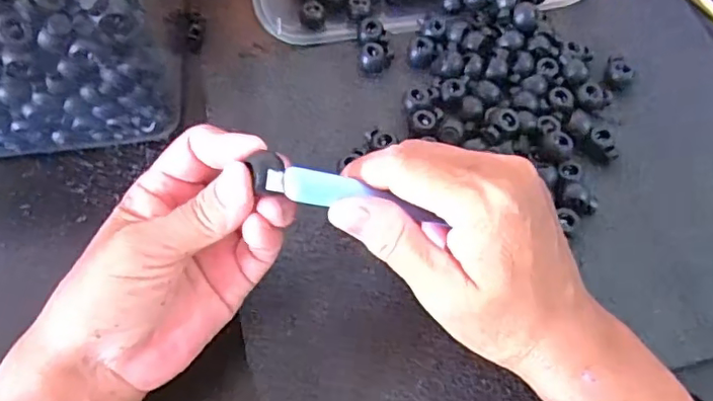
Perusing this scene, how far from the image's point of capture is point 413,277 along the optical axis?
23.8cm

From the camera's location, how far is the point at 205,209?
0.777 ft

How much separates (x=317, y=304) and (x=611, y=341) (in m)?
0.142

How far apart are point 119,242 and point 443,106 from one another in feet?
0.682

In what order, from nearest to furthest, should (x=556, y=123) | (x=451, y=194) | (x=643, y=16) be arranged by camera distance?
(x=451, y=194) < (x=556, y=123) < (x=643, y=16)

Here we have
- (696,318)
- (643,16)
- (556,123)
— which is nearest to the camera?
(696,318)

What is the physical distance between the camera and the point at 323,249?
0.323m

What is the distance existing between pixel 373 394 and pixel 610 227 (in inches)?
6.43

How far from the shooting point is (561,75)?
1.210 ft

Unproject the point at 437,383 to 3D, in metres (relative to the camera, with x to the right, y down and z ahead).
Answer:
(0.039, 0.089, 0.287)

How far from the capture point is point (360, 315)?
1.001 ft

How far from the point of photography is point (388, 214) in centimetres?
23.7

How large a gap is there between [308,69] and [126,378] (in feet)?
0.753

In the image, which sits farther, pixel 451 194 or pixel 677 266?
pixel 677 266

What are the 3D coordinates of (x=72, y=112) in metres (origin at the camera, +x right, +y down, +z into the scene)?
(-0.160, -0.049, 0.331)

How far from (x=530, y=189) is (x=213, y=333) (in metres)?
0.152

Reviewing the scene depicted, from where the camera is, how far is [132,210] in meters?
0.258

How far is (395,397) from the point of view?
0.930 ft

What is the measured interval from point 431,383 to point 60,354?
6.55 inches

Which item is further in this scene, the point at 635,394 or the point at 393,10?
the point at 393,10

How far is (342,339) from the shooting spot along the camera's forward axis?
11.81 inches

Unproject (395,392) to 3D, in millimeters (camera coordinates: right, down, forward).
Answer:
(19, 93, 285)
